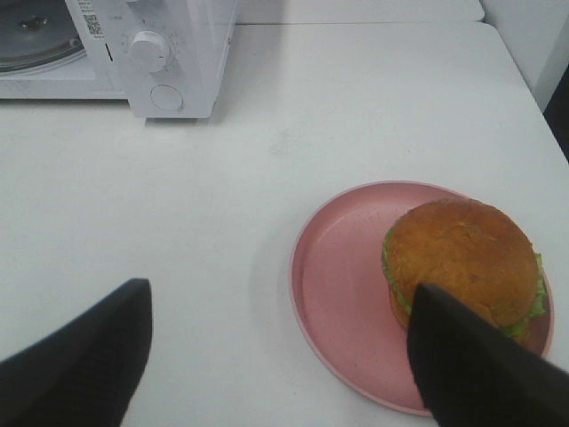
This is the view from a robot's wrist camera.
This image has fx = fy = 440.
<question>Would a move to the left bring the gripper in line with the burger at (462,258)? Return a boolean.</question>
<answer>false</answer>
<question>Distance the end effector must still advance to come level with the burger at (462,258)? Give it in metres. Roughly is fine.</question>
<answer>0.15</answer>
